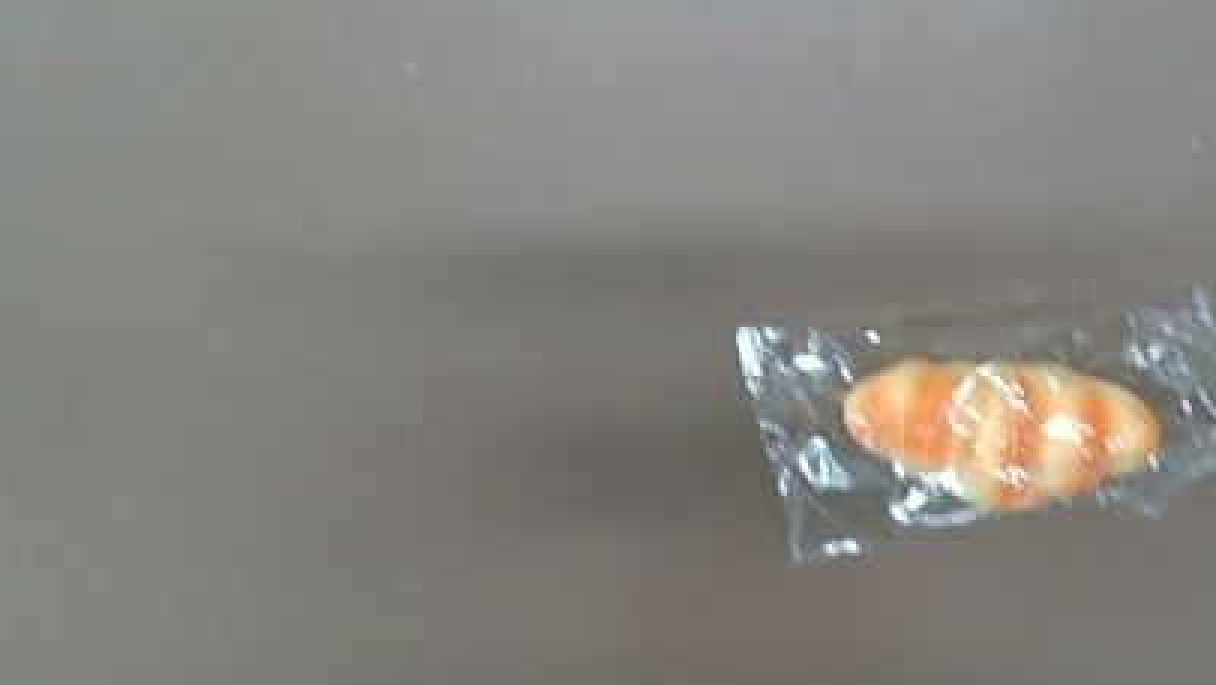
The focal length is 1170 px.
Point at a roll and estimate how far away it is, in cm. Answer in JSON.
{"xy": [998, 428], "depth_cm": 48.2}
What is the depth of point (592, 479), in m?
0.534
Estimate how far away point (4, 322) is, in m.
0.530
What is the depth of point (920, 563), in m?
0.535
